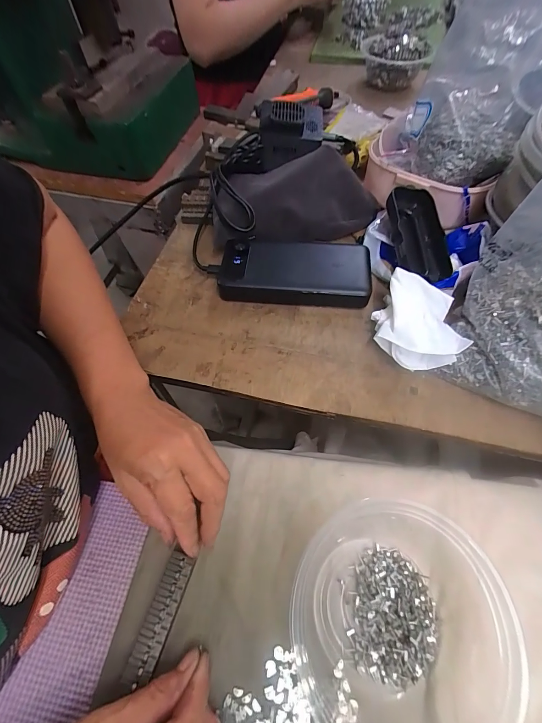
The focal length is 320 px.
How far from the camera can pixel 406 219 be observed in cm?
36.3

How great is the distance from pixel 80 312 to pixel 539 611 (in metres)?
0.430

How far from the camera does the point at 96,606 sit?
0.784 ft

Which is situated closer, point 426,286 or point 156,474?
point 156,474

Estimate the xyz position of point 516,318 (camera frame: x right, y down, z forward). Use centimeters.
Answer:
(20.0, -3.5, 26.3)

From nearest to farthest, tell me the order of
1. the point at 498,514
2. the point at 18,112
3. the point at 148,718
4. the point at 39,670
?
the point at 148,718
the point at 39,670
the point at 498,514
the point at 18,112

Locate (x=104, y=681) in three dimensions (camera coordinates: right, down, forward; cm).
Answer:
(-10.9, 21.0, 21.3)

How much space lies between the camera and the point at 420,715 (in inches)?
8.07

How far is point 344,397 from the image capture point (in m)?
0.289

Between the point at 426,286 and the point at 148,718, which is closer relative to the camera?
the point at 148,718

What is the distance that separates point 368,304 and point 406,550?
0.223 metres

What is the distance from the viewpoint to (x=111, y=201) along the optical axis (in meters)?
0.522

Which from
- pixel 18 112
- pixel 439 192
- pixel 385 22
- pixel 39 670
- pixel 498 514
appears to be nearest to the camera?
pixel 39 670

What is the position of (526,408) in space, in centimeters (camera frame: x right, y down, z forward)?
(21.0, 3.9, 26.6)

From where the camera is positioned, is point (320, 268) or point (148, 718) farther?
point (320, 268)

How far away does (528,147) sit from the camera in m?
0.287

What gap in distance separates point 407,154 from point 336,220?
0.431ft

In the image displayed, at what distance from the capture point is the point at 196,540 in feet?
0.777

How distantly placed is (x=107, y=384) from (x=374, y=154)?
1.254 feet

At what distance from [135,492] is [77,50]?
57.5cm

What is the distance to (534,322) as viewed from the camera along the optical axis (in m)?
0.257

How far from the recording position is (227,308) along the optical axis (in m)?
0.344

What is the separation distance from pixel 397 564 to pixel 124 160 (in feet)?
2.039
